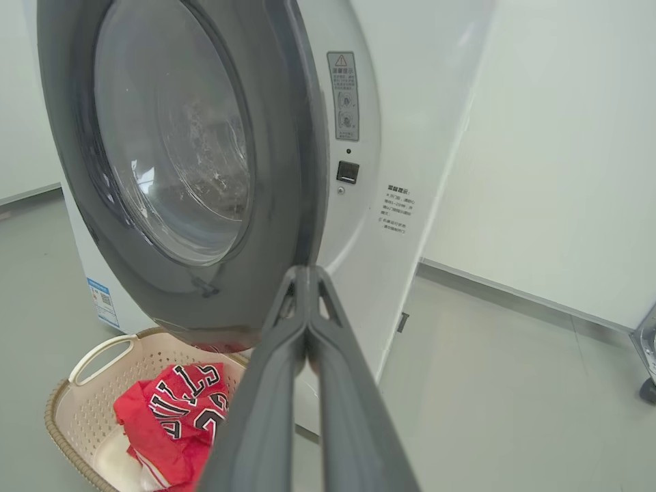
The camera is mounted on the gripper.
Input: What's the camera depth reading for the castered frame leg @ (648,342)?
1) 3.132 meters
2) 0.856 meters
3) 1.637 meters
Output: 2
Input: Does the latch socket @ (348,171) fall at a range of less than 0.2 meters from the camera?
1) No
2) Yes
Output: 1
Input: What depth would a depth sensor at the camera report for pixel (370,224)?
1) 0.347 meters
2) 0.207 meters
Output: 1
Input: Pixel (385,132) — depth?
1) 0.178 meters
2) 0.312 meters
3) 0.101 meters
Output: 2
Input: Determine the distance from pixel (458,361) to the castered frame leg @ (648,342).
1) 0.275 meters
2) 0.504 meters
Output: 2
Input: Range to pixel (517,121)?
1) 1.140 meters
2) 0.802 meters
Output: 2
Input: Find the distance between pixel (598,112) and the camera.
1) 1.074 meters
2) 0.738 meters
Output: 2
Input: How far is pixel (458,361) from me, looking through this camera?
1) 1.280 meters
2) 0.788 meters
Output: 2
